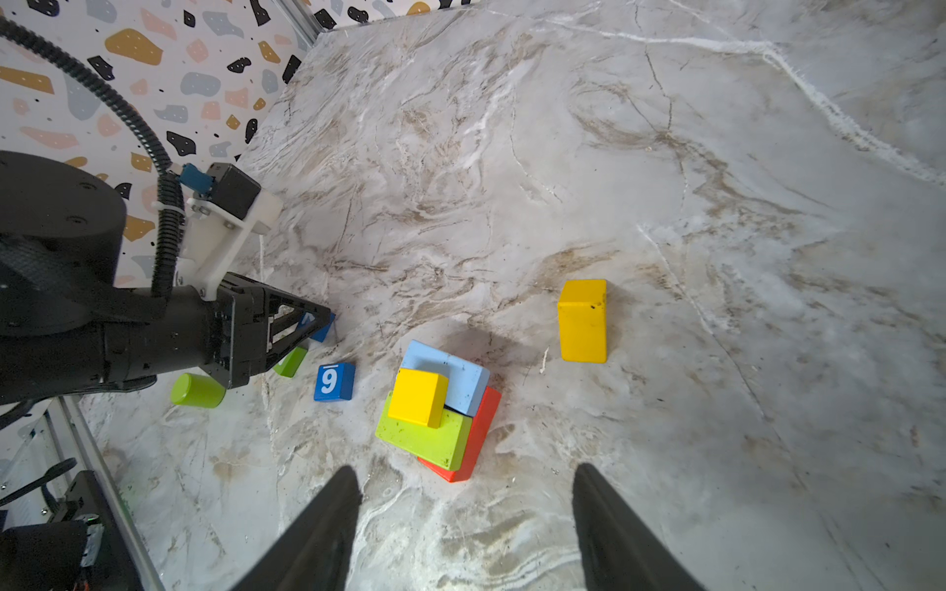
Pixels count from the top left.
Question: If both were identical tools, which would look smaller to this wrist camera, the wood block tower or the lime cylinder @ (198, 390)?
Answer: the lime cylinder

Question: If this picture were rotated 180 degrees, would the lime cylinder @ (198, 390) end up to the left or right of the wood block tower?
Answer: right

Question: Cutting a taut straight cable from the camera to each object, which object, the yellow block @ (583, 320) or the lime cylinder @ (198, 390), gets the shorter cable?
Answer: the yellow block

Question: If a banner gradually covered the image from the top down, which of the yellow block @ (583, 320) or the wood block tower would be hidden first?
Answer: the yellow block

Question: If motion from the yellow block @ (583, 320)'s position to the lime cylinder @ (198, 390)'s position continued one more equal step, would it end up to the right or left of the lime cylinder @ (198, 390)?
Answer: left

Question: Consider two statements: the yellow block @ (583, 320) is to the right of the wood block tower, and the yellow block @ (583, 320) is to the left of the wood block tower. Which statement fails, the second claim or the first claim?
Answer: the second claim

